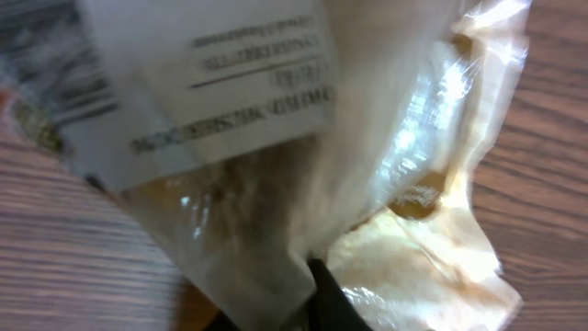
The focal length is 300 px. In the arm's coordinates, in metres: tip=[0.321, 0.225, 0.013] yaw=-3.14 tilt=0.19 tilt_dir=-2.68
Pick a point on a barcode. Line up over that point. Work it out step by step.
Barcode: at (50, 61)
Spot straight below the gripper: (284, 246)
Gap right in the image ~ -0.063 m
Gap up in the image ~ 0.064 m
Image right, in the arm's axes = (cos(yaw), sin(yaw)) = (cos(-3.14), sin(-3.14)) = (-1.000, -0.002)
Image up, in the arm's axes = (-sin(yaw), cos(yaw)) = (0.002, -1.000)
Move = gap right * image right + gap up * image up = -0.063 * (-1.000, -0.002) + 0.064 * (0.002, -1.000) = (0.063, -0.064) m
New position = tip + move = (0.321, 0.225) + (0.063, -0.064) = (0.384, 0.161) m
Length of the move = sqrt(0.063**2 + (-0.064)**2) = 0.090 m
Lined up before moving (within 0.02 m)? 0.090 >= 0.02, so no
